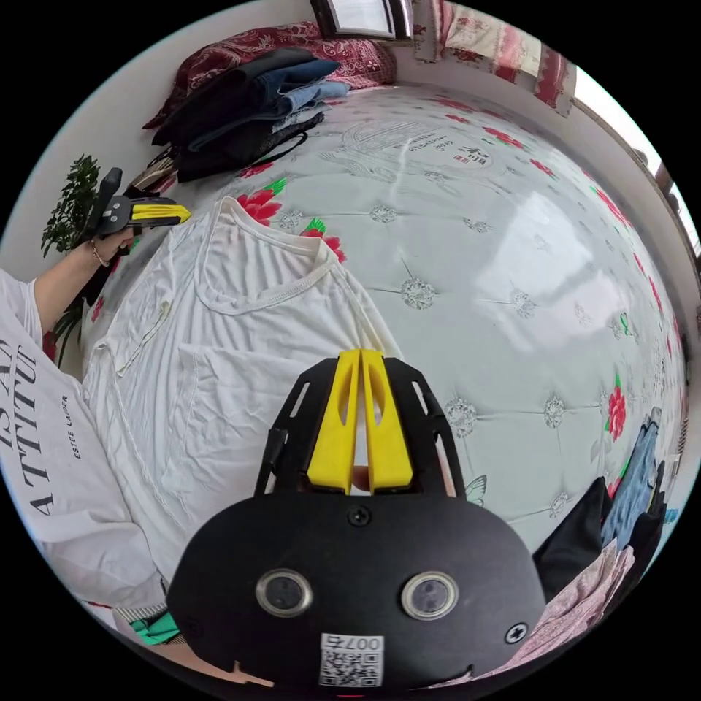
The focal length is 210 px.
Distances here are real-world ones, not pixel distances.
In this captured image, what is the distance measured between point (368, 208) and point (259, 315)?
0.205m

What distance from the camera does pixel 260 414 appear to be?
0.627 feet

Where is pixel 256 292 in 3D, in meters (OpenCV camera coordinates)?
(-0.110, -0.080, 0.228)

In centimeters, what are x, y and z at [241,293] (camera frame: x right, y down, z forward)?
(-13.3, -8.2, 23.1)

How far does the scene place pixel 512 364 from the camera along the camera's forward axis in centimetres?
17.5

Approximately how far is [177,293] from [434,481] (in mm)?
390

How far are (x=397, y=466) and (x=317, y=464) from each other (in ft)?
0.088

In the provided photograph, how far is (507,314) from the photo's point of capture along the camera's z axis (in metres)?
0.187

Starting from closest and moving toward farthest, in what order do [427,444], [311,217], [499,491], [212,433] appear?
[427,444], [499,491], [212,433], [311,217]

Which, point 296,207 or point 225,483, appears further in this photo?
point 296,207

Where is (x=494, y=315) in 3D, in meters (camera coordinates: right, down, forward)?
(0.160, -0.048, 0.188)

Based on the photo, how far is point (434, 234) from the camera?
8.65 inches

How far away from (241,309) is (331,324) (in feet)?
0.386

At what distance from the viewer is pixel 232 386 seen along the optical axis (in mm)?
204

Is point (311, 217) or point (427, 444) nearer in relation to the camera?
point (427, 444)

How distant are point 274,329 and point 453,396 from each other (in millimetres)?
191

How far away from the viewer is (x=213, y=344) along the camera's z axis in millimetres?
219

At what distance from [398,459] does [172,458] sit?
300mm

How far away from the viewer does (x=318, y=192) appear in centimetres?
26.3

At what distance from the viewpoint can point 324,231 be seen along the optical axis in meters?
0.237

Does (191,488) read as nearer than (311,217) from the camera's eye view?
Yes

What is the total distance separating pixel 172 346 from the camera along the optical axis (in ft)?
0.754

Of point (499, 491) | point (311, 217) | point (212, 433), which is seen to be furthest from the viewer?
point (311, 217)
